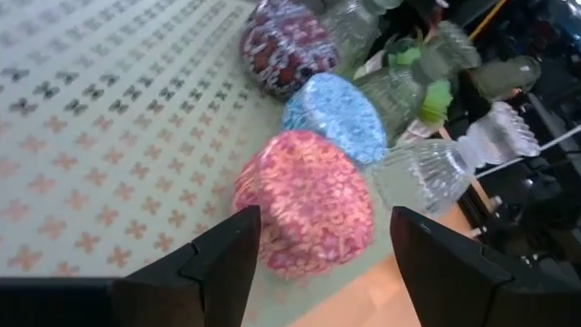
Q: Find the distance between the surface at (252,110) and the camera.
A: That's 0.193 metres.
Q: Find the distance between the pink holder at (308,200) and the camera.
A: That's 0.128 metres.
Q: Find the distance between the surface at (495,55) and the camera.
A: That's 2.575 metres.
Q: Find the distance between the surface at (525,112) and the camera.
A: That's 1.051 metres.
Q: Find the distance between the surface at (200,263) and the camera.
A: That's 0.064 metres.
